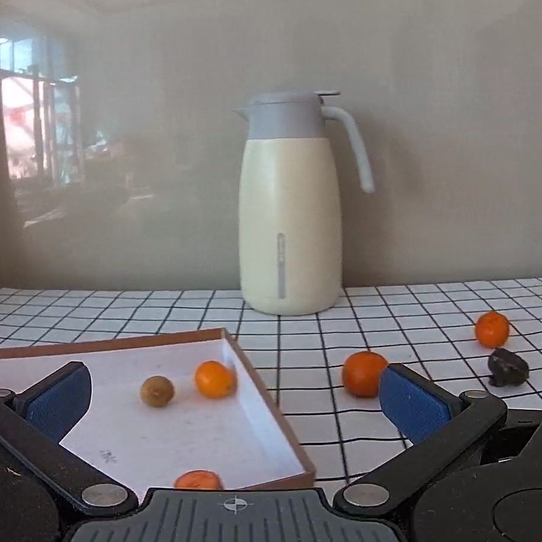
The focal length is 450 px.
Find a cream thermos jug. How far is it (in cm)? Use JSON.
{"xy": [290, 211], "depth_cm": 51.9}
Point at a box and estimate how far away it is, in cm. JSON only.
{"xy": [241, 437], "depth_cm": 31.5}
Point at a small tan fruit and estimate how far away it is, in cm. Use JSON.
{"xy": [158, 389], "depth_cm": 34.8}
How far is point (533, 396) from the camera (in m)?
0.32
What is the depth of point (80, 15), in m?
0.62
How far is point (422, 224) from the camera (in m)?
0.64
